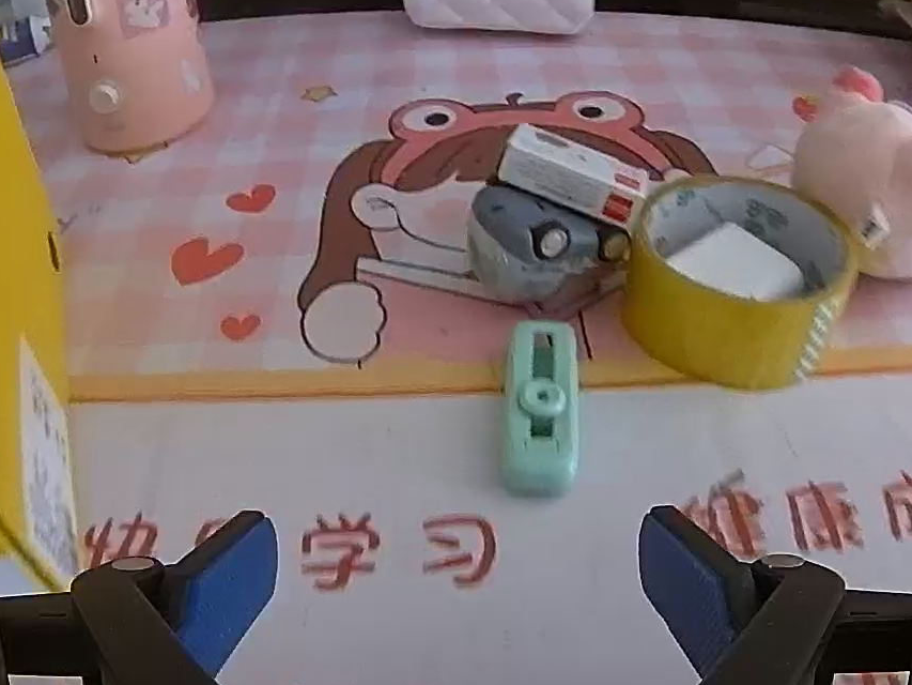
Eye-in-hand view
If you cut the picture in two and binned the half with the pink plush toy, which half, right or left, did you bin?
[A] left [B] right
B
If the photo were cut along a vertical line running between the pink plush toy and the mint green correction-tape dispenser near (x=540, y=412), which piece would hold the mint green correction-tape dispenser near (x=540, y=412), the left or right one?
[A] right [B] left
B
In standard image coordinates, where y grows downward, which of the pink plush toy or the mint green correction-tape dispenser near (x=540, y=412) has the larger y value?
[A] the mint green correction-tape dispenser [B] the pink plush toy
A
